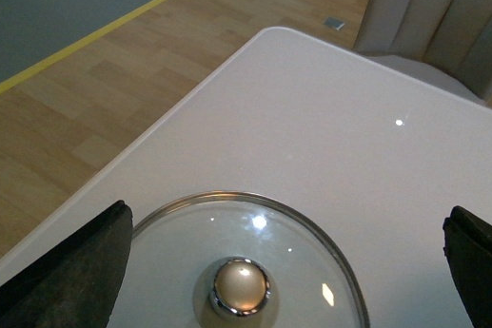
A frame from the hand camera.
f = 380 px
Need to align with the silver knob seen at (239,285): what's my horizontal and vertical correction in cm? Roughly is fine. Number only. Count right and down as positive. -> [-2, 17]
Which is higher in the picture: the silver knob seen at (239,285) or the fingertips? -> the fingertips
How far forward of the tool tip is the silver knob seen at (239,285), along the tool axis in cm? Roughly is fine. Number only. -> 11
